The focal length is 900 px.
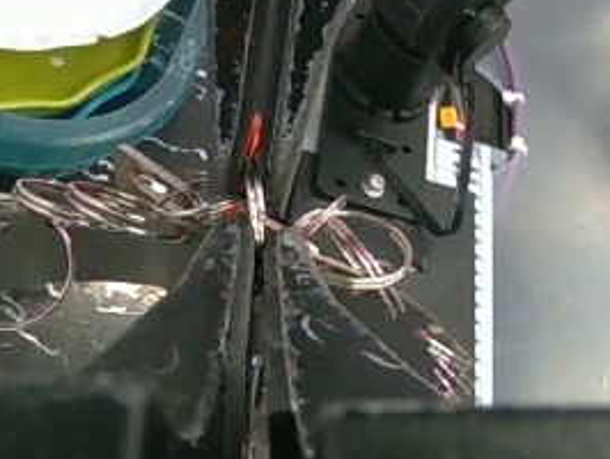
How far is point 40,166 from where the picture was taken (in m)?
0.411

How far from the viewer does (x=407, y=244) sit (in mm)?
521

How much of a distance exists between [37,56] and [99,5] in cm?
4.4

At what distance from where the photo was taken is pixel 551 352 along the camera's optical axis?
1.774 ft

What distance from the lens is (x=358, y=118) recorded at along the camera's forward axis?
56.4 centimetres

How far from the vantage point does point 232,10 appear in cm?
12.2

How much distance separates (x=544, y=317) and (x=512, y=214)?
0.231ft

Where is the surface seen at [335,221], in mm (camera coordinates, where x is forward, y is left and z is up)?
(506, -17, 5)

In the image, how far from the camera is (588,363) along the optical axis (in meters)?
0.545

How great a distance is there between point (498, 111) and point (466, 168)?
0.062 meters

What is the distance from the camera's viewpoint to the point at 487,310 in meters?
0.538

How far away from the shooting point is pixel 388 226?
1.732ft

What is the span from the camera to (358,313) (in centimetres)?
10.0

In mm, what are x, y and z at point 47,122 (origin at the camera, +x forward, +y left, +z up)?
(399, 117, 48)

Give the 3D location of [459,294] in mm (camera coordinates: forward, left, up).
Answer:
(536, -90, -37)
